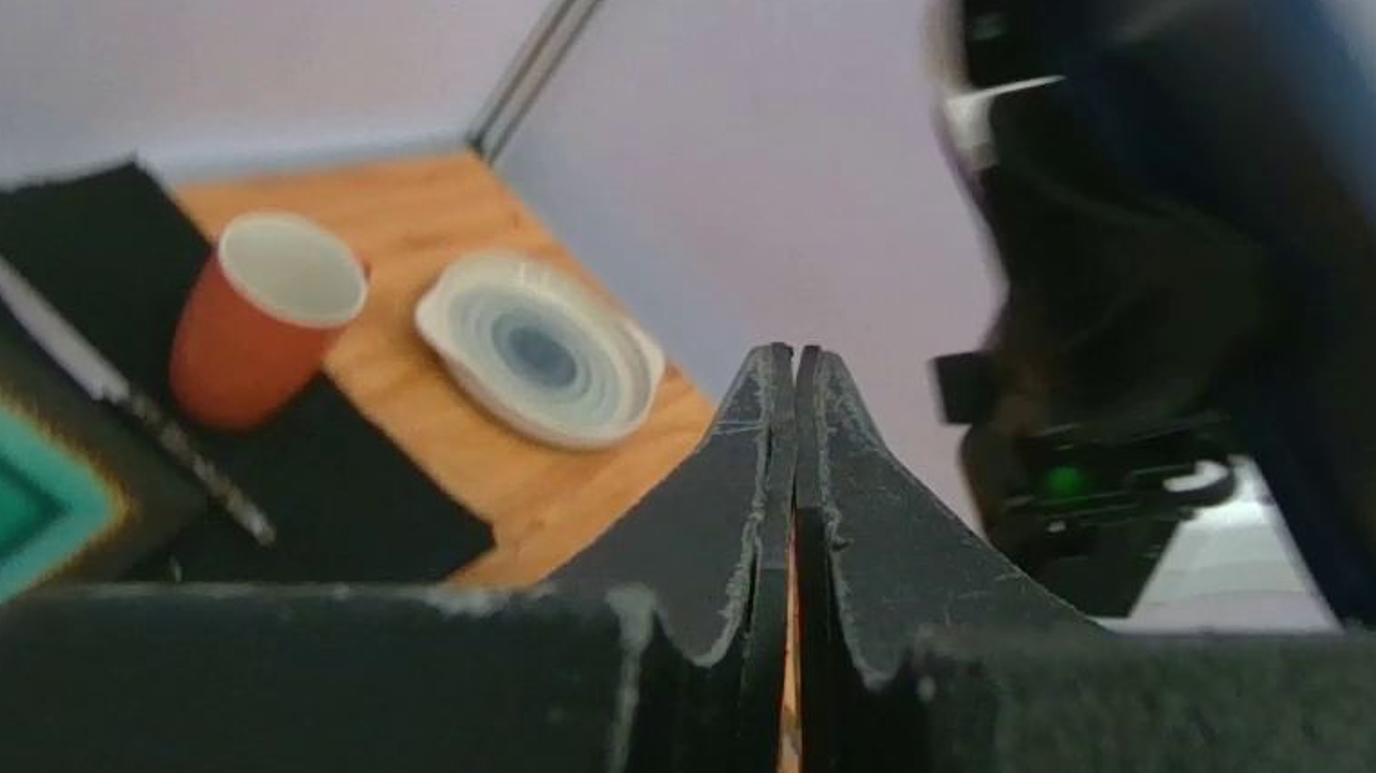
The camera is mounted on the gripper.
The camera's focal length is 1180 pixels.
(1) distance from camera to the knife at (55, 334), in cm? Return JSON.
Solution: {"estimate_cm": 64.1}
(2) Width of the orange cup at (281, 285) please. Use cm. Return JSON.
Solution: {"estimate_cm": 7.6}
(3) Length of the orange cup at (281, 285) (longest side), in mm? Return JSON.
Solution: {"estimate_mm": 126}
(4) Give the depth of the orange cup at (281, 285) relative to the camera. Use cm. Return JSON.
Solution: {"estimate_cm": 66.0}
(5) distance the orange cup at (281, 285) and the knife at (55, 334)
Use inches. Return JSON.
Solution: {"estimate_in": 4.8}
